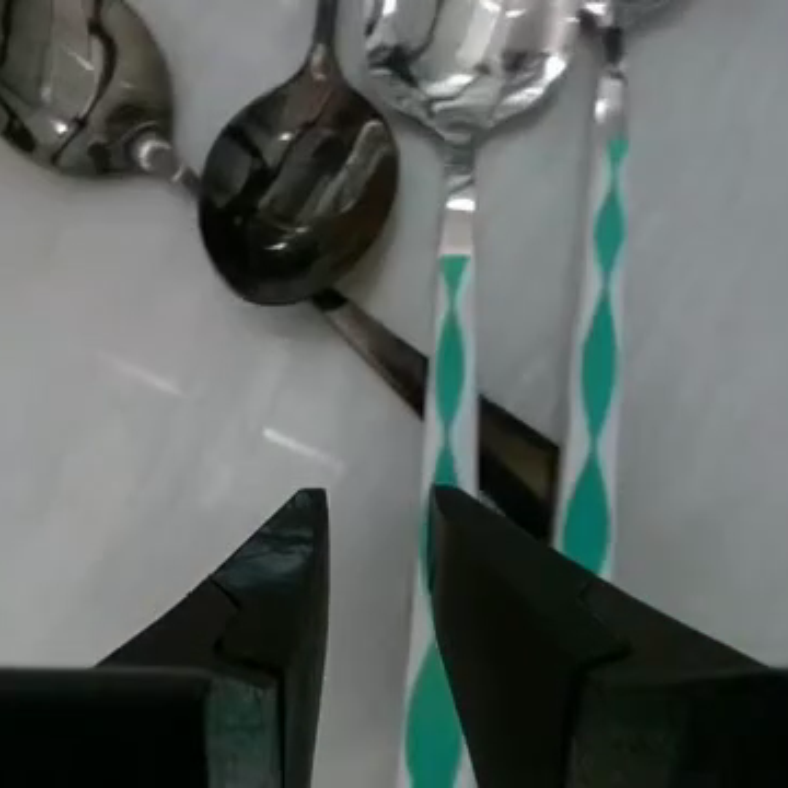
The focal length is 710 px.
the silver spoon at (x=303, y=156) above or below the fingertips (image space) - Above.
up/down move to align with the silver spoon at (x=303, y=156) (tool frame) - Up: 0.053 m.
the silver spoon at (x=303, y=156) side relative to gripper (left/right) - Left.
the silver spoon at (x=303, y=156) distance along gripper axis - 0.046 m.
